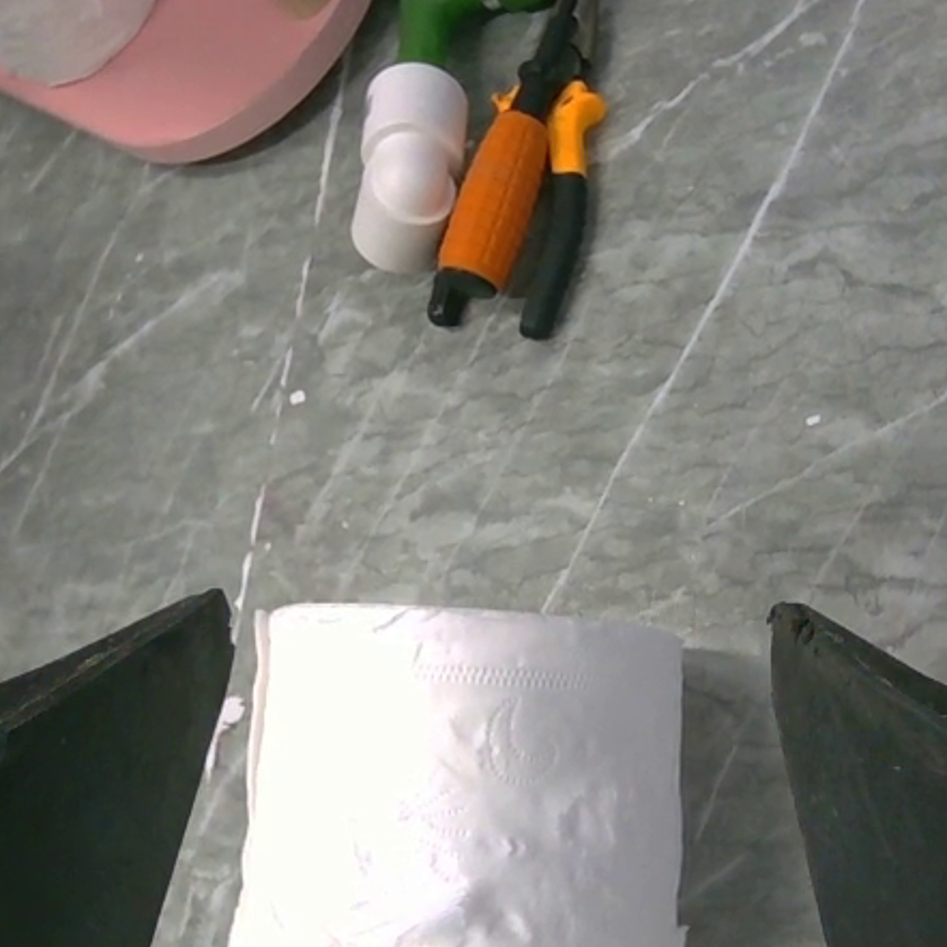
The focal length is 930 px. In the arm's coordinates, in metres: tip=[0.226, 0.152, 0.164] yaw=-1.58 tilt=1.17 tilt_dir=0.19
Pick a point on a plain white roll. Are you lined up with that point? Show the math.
Plain white roll: pixel (462, 763)
Where the gripper would land if lowered vertically: (671, 664)
Offset right in the image: about -0.033 m
Offset up in the image: about -0.023 m
Image right, in the arm's axes = (cos(yaw), sin(yaw)) = (cos(-1.58), sin(-1.58)) = (-0.009, -1.000)
Image up, in the arm's axes = (-sin(yaw), cos(yaw)) = (1.000, -0.009)
Move = offset right * image right + offset up * image up = -0.033 * (-0.009, -1.000) + (-0.023) * (1.000, -0.009) = (-0.023, 0.033) m
New position = tip + move = (0.226, 0.152) + (-0.023, 0.033) = (0.203, 0.185) m
Length of the move = sqrt((-0.023)^2 + 0.033^2) = 0.040 m
Lined up (within 0.02 m)? 0.040 >= 0.02, so no
